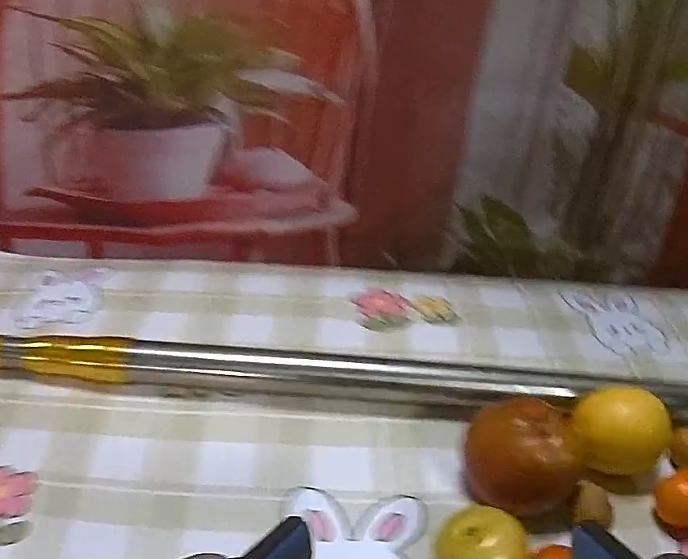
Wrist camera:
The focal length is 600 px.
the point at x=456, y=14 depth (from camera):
21.8 in
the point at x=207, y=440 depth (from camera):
13.3 in
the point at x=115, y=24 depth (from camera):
20.8 in
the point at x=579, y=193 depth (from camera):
26.4 in
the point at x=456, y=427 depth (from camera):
13.9 in
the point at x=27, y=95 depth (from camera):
21.7 in
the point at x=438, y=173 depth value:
25.9 in
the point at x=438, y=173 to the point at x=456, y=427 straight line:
14.6 in
